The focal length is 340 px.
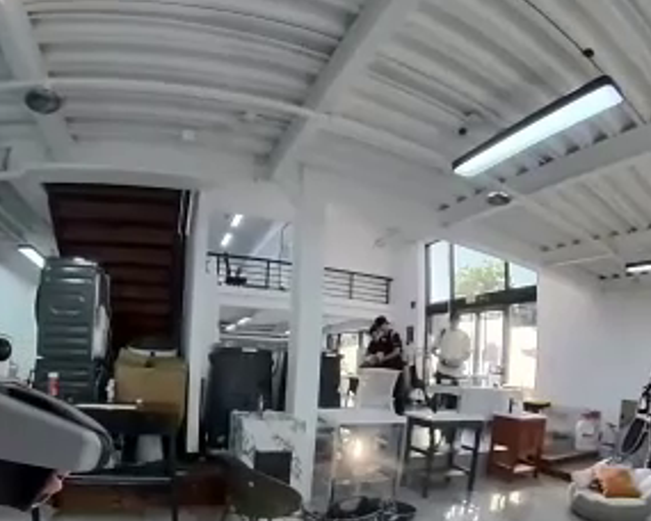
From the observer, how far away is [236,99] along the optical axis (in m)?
2.02

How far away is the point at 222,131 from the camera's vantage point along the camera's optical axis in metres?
2.65

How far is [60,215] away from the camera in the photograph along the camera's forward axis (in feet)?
9.25

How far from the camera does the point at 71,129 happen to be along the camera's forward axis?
2.27 metres

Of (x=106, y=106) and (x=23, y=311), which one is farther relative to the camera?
(x=23, y=311)

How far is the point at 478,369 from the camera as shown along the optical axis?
595.3 cm

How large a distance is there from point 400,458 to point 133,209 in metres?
3.44

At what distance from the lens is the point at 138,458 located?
217.1 centimetres

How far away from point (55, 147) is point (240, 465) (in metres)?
2.62

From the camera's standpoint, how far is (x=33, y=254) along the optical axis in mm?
3624

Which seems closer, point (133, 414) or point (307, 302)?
point (133, 414)

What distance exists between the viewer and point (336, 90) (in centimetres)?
203.1

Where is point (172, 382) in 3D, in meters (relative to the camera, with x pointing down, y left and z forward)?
(0.876, 1.130, 2.285)

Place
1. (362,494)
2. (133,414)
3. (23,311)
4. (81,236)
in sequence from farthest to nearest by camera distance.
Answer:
(23,311), (81,236), (362,494), (133,414)

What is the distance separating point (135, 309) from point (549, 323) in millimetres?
6364

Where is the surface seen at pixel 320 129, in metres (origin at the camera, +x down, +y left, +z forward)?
(-0.994, 0.012, 2.737)

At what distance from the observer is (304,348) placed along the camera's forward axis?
2.82 metres

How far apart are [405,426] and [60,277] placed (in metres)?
3.21

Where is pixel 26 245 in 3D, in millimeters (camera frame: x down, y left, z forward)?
(-455, 3630, 3422)

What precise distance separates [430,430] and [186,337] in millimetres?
2470

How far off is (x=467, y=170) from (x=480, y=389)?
2707 mm

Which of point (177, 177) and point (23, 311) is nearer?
point (177, 177)

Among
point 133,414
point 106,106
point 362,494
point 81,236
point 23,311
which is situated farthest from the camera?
point 23,311
